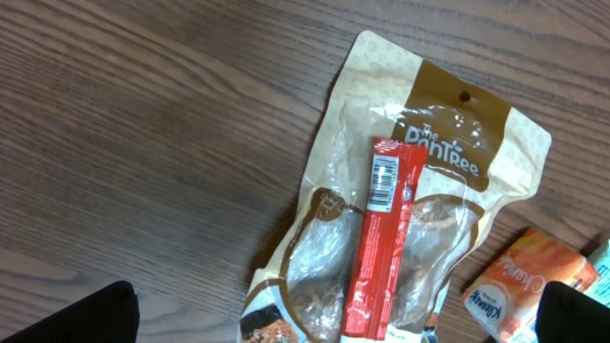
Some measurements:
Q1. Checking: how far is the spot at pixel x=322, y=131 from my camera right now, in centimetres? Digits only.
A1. 24

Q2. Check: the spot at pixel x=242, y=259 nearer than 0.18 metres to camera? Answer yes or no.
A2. no

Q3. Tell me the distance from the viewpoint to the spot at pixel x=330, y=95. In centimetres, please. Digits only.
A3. 24

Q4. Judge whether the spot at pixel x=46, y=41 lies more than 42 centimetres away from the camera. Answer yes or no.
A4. no

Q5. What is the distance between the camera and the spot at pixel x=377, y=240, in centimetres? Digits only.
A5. 22

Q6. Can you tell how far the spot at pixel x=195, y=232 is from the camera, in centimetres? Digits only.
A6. 25

